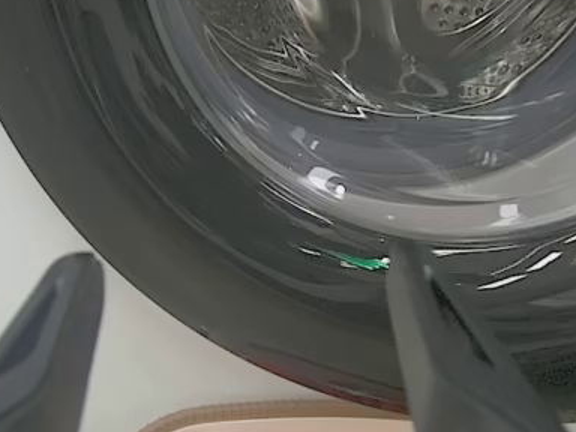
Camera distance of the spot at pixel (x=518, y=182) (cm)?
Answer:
45.4 cm.
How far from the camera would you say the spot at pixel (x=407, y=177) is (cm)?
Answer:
45.8 cm.
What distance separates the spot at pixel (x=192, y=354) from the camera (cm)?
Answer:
52.5 cm.
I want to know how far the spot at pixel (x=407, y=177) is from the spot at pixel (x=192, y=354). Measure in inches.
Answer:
7.6 in.
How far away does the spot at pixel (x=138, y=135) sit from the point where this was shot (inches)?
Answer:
15.6 in.
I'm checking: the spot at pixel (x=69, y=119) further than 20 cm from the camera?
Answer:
Yes.
